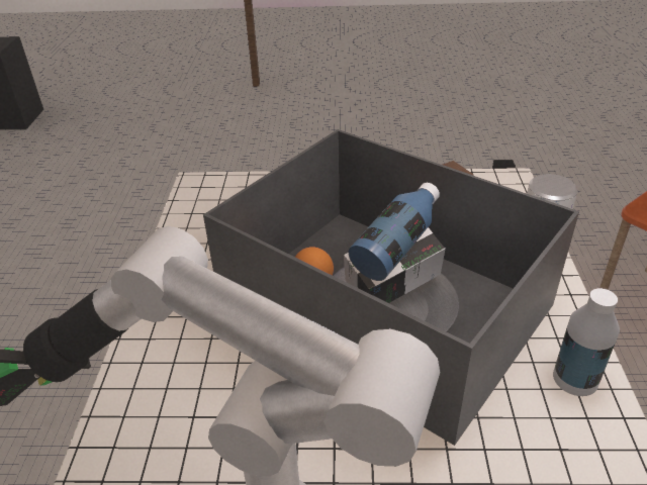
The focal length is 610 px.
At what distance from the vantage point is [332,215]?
1.085 m

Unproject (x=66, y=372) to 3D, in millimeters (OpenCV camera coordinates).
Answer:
(-271, 137, 644)

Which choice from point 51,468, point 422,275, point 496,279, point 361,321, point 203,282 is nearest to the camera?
point 203,282

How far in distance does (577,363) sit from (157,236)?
1.706ft

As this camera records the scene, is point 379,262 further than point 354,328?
Yes

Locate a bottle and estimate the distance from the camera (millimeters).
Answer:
[393, 232], 801 millimeters

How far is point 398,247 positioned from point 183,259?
0.309 m

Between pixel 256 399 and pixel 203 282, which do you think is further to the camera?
pixel 203 282

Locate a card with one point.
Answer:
(15, 384)

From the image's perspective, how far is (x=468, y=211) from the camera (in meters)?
0.916

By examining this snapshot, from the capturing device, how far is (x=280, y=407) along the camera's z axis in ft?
1.598

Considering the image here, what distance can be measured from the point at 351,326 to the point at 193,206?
0.517m

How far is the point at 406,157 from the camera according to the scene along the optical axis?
3.078ft

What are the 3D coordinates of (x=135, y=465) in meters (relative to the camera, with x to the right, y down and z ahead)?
(-0.221, 0.262, 0.720)

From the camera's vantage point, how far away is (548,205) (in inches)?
32.51

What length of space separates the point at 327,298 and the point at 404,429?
340 mm

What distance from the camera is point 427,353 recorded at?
1.497ft

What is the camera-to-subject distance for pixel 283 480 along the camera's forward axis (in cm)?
55.8

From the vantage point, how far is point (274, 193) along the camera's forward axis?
92.6cm
